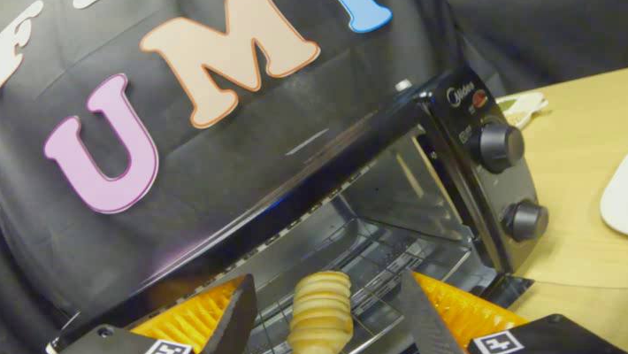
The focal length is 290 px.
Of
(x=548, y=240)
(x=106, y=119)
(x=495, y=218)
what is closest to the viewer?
(x=495, y=218)

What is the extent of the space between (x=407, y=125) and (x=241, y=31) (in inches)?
24.75

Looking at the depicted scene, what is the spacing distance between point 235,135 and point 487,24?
85.0cm

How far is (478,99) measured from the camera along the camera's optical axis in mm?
151

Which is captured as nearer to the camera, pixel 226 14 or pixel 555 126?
pixel 555 126

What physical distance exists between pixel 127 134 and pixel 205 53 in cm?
27.7

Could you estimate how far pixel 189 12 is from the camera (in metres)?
0.560

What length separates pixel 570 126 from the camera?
0.288 m

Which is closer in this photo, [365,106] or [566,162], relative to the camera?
[566,162]

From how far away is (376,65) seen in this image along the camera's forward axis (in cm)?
70.1

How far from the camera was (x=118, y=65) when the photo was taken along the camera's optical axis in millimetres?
526

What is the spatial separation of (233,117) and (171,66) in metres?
0.208

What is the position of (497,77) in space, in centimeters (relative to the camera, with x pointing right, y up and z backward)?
(61.9, 38.0, -78.1)

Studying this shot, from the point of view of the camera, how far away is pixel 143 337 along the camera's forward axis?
6.9 cm

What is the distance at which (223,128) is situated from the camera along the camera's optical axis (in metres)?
0.603

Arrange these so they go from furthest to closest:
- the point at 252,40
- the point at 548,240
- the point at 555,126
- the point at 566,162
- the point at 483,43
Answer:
the point at 483,43 → the point at 252,40 → the point at 555,126 → the point at 566,162 → the point at 548,240

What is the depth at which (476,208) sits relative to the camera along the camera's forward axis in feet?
0.534

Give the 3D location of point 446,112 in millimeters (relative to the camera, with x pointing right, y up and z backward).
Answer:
(72, 40, -143)

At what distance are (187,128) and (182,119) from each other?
0.087ft

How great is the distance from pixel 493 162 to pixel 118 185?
669 mm

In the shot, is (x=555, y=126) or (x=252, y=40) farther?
(x=252, y=40)

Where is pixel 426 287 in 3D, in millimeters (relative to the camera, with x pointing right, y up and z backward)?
(52, -60, -120)

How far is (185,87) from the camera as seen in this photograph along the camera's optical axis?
0.574m
